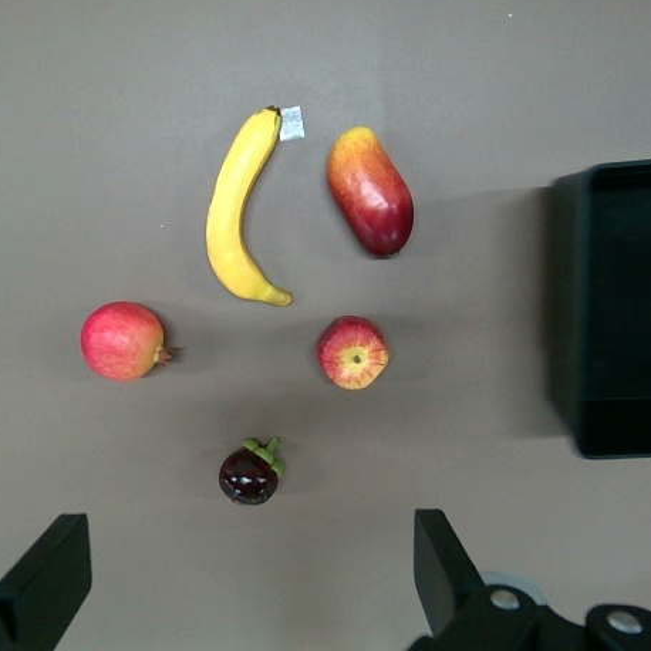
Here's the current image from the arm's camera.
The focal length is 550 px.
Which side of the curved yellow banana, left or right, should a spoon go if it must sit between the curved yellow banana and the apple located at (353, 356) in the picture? right
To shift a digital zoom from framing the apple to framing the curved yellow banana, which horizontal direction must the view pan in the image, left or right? left
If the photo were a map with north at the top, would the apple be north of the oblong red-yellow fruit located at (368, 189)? no
